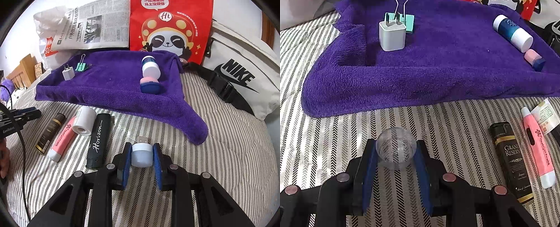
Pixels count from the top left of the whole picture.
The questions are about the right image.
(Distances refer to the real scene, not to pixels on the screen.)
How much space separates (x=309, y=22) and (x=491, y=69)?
0.975 feet

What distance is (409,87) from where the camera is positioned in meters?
0.128

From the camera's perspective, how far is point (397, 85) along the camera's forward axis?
0.124m

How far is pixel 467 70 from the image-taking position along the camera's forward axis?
13.8 cm

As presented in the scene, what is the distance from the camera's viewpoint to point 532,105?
0.181 metres

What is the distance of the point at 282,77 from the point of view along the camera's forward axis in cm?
14.8

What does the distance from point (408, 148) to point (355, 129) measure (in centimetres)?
4.6

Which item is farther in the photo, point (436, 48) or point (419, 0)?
point (419, 0)

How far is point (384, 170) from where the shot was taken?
0.381 feet

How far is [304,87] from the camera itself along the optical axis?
0.115 m

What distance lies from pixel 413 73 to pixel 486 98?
85mm

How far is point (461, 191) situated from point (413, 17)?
21.8 cm

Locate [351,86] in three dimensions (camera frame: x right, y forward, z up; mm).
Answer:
(-49, 115, 19)

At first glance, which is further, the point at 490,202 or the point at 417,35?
the point at 417,35

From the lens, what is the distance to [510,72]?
14.8 cm

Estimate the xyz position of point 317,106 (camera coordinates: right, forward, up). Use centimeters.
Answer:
(-8.1, 11.9, 0.5)

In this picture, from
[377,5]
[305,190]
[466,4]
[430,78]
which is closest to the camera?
[305,190]
